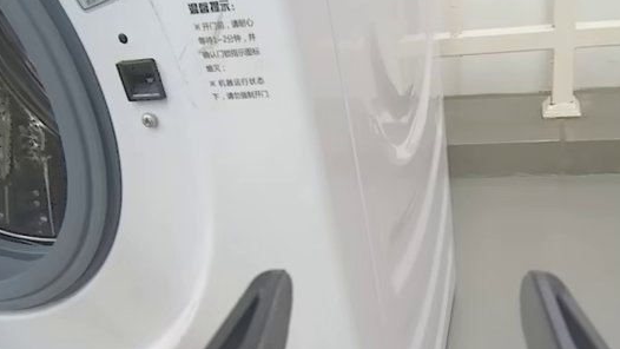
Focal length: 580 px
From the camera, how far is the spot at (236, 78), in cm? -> Close to 29.2 cm.
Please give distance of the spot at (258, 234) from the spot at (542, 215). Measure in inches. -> They're about 30.8 in apart.
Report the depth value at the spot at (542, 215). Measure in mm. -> It's about 980 mm away.
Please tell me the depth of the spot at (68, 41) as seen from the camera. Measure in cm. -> Maybe 33.7 cm.
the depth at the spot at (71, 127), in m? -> 0.356 m or so.
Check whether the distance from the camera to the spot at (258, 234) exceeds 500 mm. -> no
